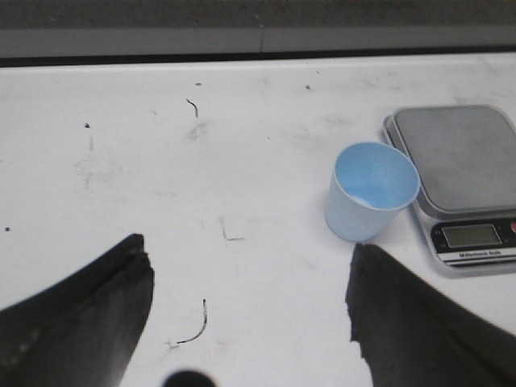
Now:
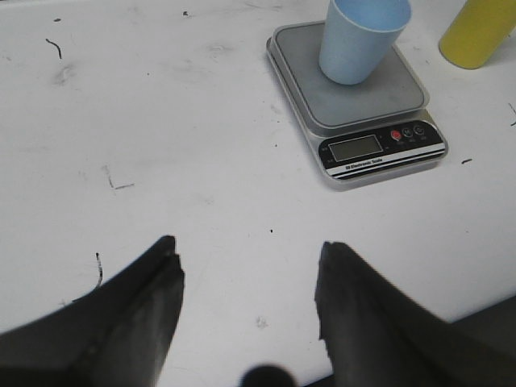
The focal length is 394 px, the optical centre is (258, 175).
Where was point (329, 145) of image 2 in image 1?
[443, 229]
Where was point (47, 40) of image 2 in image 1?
[187, 100]
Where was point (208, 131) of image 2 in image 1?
[317, 197]
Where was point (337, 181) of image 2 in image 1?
[449, 267]
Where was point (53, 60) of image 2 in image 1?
[190, 117]
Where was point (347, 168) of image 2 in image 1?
[460, 255]
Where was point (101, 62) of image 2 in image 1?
[229, 123]
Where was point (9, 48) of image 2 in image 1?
[156, 104]
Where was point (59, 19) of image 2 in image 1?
[199, 83]
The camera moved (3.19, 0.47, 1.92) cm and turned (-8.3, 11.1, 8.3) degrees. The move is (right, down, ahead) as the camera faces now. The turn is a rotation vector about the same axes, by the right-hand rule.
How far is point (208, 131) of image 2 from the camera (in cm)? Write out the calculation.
In image 1: (317, 197)
Lens distortion: small
Corrected for the turn = (317, 197) rotated by (8.3, -11.1, -8.3) degrees = (239, 137)
Shift in x = 239 − 208 = 31 px
Pixels from centre = 239 − 258 = -19 px
Depth = (focal length × move right − pixels from centre × move ahead) ÷ shift = (394 × 3.19 − (-19) × 1.92) ÷ 31 = (1256.86 − (-36.48)) ÷ 31 = 1293.34 ÷ 31 = 41.7 cm
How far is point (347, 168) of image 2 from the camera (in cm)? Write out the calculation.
In image 1: (460, 255)
Lens distortion: small
Corrected for the turn = (460, 255) rotated by (8.3, -11.1, -8.3) degrees = (374, 171)
Shift in x = 374 − 347 = 27 px
Pixels from centre = 374 − 258 = 116 px
Depth = (focal length × move right − pixels from centre × move ahead) ÷ shift = (394 × 3.19 − 116 × 1.92) ÷ 27 = (1256.86 − 222.72) ÷ 27 = 1034.14 ÷ 27 = 38.3 cm
